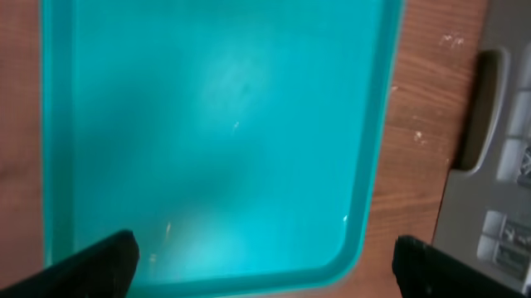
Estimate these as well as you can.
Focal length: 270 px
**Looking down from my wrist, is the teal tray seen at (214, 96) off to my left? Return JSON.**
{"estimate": true}

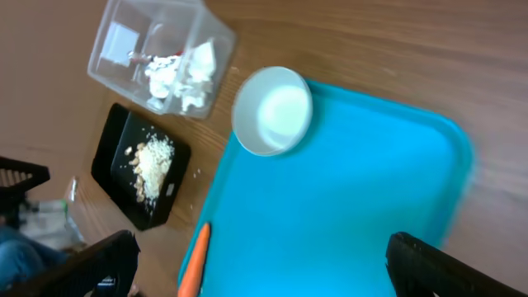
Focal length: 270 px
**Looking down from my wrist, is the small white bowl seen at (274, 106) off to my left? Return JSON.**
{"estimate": false}

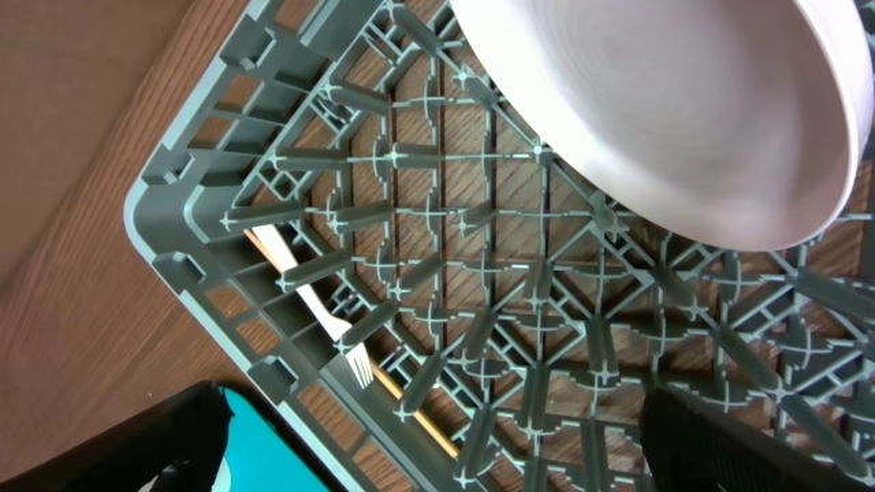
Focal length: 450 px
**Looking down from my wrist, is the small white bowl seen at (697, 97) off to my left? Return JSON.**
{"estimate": false}

